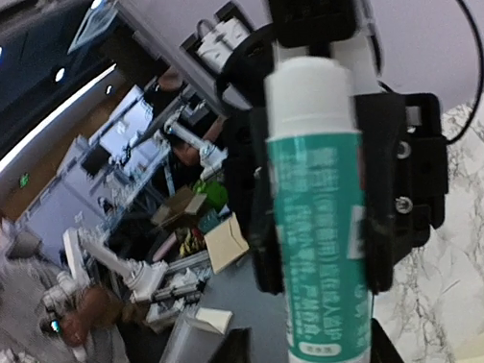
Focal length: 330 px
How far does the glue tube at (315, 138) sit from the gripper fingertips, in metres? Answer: 0.07 m.
